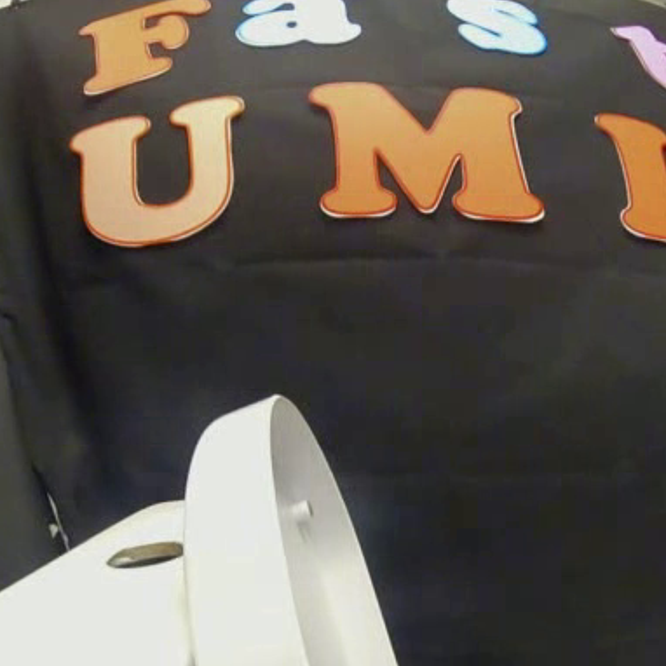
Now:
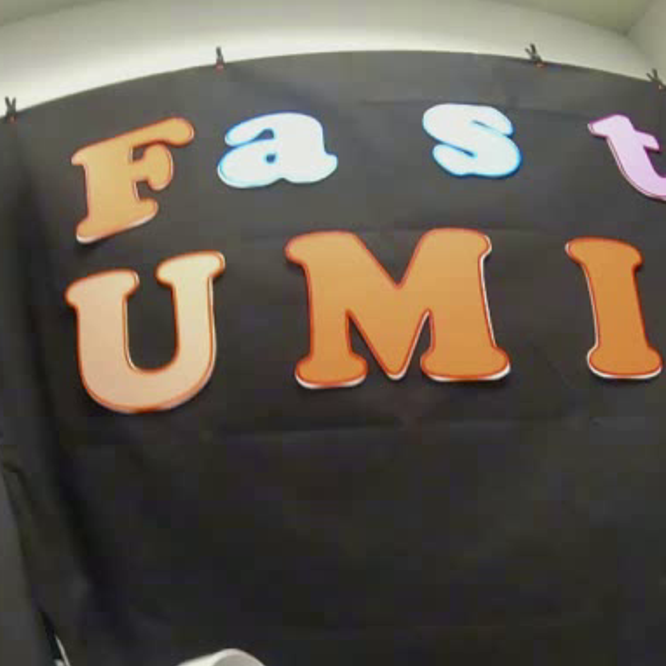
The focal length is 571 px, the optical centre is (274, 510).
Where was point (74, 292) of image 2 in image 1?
[79, 139]
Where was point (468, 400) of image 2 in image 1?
[501, 240]
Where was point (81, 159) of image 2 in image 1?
[90, 30]
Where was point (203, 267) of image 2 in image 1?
[220, 109]
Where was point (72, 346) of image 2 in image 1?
[74, 189]
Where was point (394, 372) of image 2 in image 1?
[425, 207]
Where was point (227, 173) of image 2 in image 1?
[246, 35]
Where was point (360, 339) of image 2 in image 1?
[388, 174]
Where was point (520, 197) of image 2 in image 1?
[547, 74]
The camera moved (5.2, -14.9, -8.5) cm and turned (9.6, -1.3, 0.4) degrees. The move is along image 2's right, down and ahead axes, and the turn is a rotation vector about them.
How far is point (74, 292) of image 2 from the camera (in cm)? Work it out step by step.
In image 1: (79, 139)
Lens distortion: too large to triangulate
Depth by eye ≈ 101.7 cm
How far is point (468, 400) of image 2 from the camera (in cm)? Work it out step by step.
In image 1: (501, 240)
Lens distortion: too large to triangulate
Depth by eye ≈ 94.6 cm
